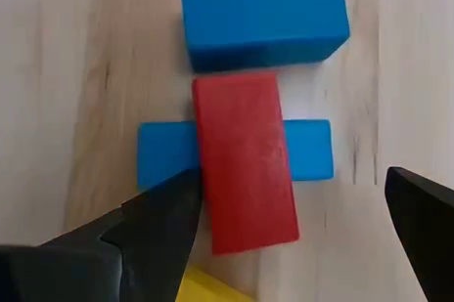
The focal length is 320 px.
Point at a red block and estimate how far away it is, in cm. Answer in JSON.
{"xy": [243, 161], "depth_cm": 10.6}
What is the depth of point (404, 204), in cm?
9.3
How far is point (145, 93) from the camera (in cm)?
13.7
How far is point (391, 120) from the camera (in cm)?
15.1
